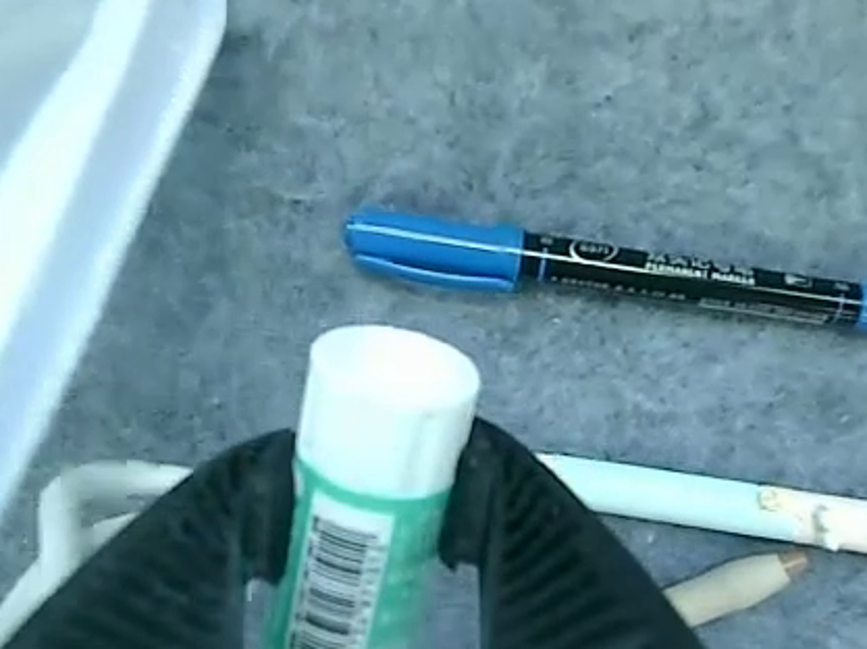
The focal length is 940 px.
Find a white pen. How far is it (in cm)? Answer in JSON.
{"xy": [768, 512], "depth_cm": 21.3}
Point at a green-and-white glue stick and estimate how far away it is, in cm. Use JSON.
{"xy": [352, 591], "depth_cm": 11.9}
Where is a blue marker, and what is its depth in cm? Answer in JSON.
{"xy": [664, 273], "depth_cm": 20.4}
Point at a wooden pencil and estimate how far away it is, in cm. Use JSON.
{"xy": [726, 587], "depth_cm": 22.1}
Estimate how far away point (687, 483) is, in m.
0.217
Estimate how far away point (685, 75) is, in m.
0.202
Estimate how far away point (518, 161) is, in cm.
21.1
